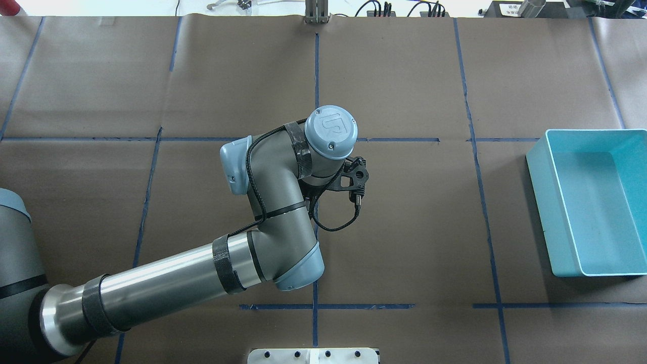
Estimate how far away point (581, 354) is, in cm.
73.3
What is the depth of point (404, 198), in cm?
84.8
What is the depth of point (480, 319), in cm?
75.3
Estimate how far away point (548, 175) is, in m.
0.78
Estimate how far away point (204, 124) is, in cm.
91.3
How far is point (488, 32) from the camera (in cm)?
102.5
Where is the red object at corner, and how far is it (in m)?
(7, 7), 1.141 m
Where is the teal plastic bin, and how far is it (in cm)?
(590, 185), 85.3 cm
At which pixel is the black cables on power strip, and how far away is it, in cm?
(439, 11), 112.9 cm
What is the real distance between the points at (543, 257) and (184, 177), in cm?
85.4
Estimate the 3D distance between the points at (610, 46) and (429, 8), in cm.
52.8
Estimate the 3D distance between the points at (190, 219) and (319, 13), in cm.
66.1
